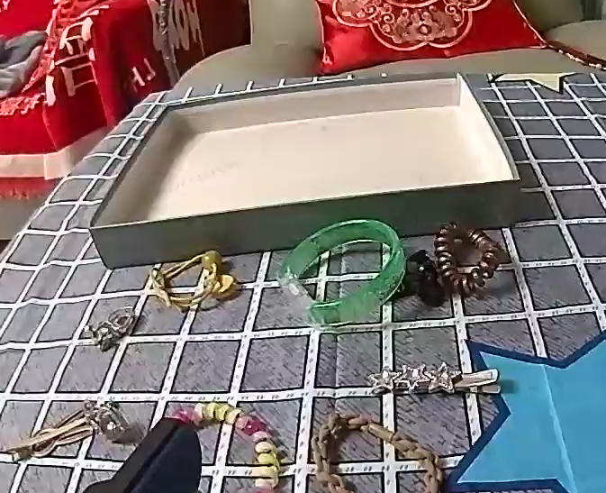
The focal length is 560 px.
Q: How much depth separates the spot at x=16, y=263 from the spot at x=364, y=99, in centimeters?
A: 9.6
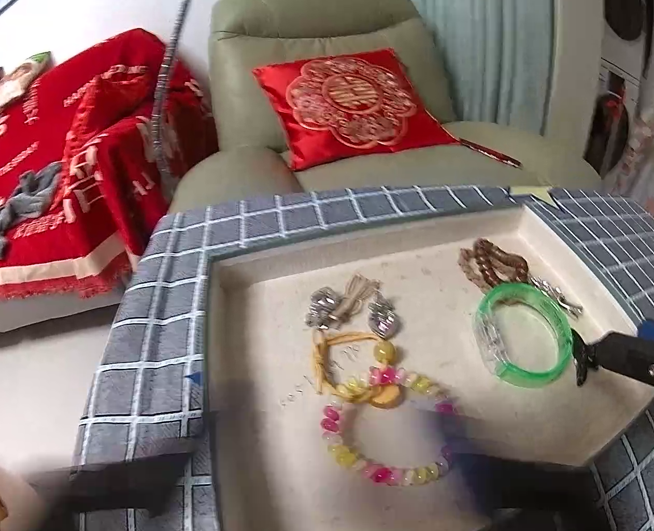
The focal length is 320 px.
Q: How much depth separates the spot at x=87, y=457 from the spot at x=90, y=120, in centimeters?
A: 47.9
